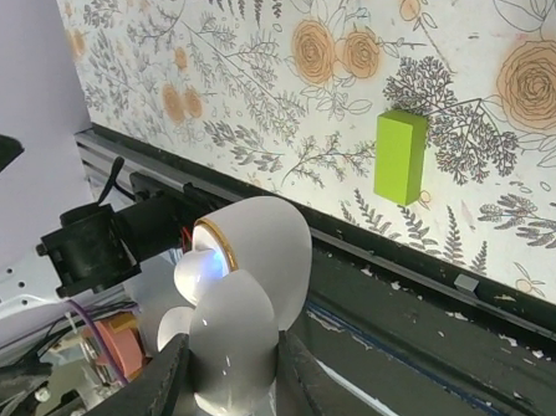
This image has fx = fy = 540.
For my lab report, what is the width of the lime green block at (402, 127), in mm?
Approximately 26 mm.
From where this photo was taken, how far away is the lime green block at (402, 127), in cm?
I'd estimate 29.1 cm.
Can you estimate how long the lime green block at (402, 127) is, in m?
It measures roughly 0.051 m.
